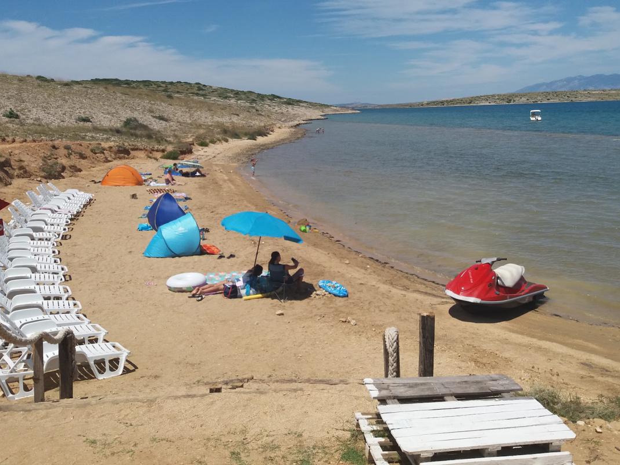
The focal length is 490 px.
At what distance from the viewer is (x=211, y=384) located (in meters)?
6.51

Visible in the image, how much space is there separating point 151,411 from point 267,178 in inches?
929

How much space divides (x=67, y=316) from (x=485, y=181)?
73.3 ft

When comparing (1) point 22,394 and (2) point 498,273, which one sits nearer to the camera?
(1) point 22,394

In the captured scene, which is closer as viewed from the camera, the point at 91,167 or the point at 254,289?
the point at 254,289

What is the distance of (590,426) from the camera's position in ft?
17.0

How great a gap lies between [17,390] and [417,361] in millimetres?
5622

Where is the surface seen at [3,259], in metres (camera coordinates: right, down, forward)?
(-6.25, 0.55, 10.00)

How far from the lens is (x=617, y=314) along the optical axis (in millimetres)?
10410

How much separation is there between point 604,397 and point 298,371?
164 inches

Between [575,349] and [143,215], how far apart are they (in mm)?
12858

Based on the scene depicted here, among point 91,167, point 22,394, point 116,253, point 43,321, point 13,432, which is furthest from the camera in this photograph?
point 91,167

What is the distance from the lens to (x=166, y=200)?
14.3 m

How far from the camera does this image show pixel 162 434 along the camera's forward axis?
4718 millimetres

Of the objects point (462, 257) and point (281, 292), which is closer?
point (281, 292)

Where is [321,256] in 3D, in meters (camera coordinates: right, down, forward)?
(0.30, 0.65, 13.56)

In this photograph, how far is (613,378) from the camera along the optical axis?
7.71 m

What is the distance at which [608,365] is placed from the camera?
26.9ft

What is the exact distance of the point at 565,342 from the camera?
9.19 metres

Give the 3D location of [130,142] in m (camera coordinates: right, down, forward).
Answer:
(-12.62, -6.35, 34.53)

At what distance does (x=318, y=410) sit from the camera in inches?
214

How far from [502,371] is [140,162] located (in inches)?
981

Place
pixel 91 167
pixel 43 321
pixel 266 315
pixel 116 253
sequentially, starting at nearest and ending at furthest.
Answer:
pixel 43 321 < pixel 266 315 < pixel 116 253 < pixel 91 167
